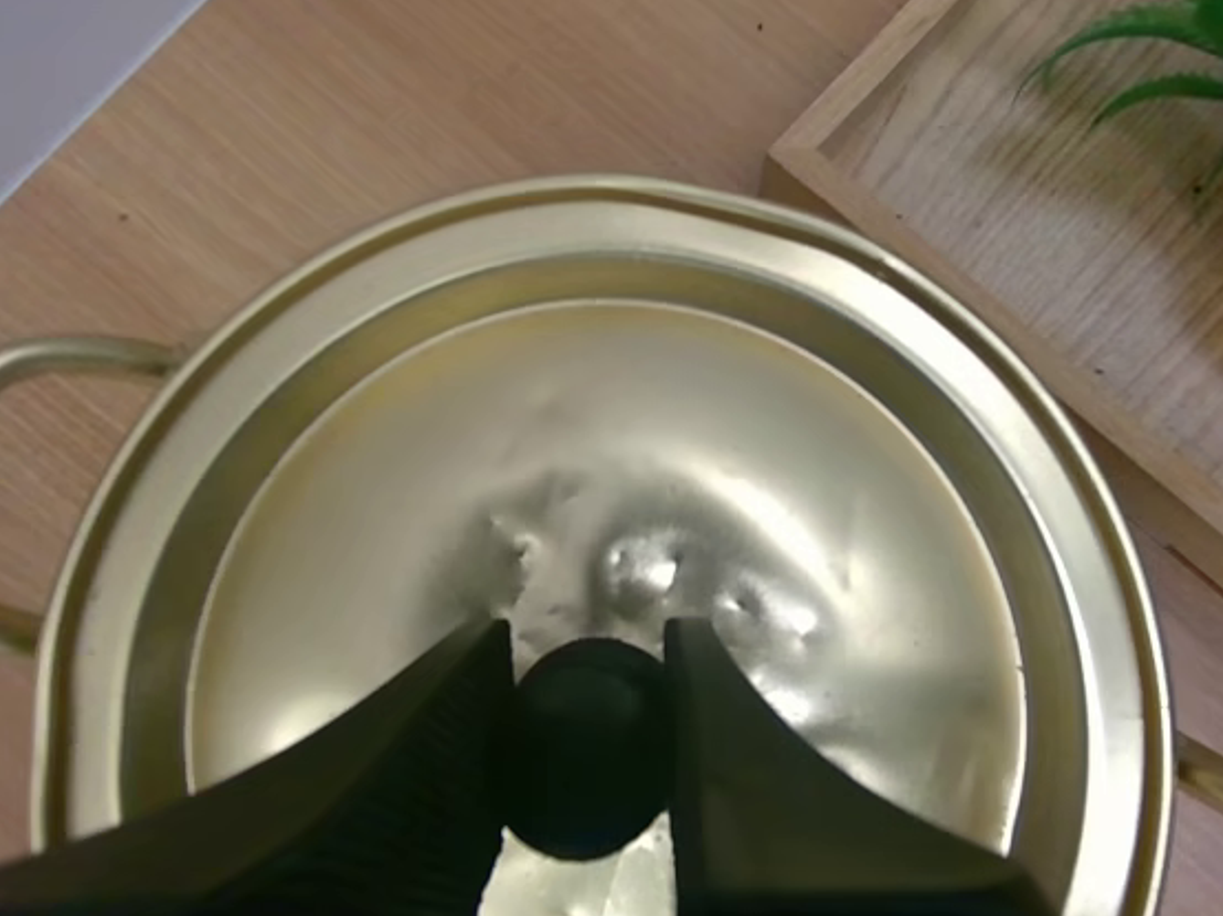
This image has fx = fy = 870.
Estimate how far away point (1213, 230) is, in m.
0.203
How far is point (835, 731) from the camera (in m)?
0.137
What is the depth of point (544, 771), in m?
0.114
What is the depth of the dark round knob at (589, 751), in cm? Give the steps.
Actual span ≈ 2.9 cm
Edges: (589, 638), (589, 859)
Apparent span = 859 - 638 = 221 px
Depth = focal length * actual span / apparent span = 870 * 2.9 / 221 = 11.4 cm
